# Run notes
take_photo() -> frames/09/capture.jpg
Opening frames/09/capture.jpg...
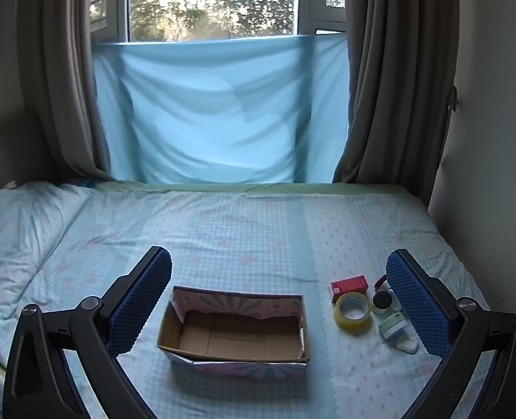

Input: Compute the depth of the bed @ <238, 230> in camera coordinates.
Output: 884 mm
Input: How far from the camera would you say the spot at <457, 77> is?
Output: 724 mm
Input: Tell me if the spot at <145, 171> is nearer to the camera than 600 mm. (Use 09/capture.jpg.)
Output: no
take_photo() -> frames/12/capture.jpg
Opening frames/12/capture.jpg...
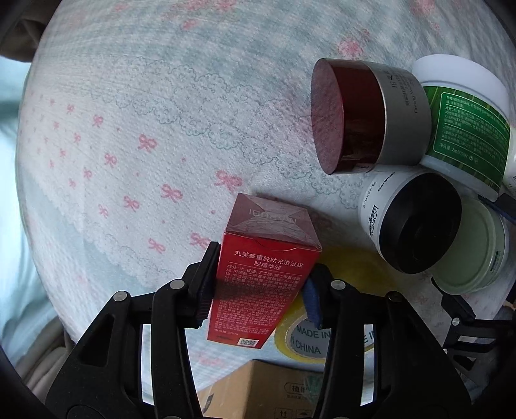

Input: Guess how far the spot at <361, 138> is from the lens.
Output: 58 mm
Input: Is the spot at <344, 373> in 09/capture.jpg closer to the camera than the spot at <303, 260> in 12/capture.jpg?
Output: no
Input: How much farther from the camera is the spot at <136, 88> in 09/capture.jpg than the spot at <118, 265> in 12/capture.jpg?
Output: 943 mm
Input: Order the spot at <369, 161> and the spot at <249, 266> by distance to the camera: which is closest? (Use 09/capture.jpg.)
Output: the spot at <249, 266>
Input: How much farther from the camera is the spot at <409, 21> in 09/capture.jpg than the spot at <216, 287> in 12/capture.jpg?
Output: 549 mm
